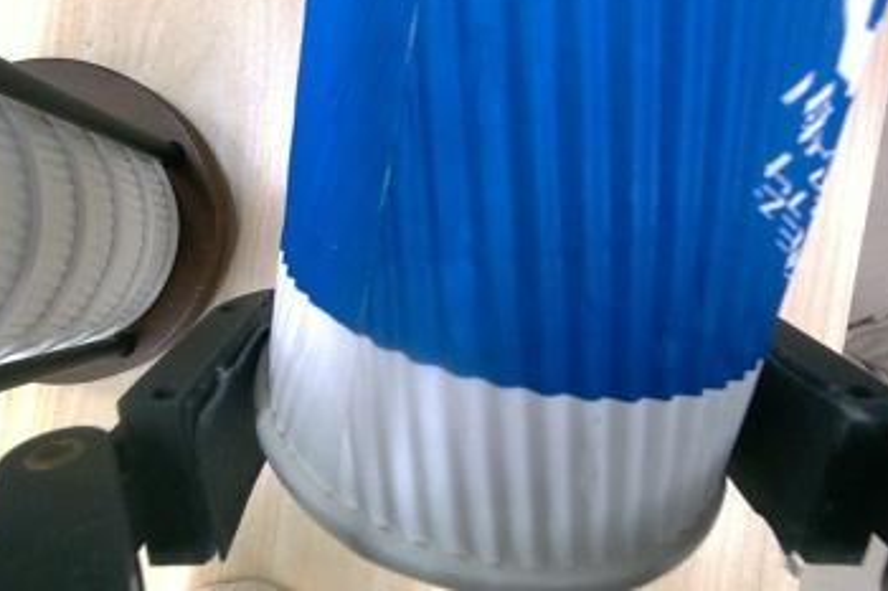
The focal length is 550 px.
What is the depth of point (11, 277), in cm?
11.5
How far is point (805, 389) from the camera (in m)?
0.060
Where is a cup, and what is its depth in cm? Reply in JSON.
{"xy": [549, 237], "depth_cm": 4.8}
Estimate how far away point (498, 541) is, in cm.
5.9
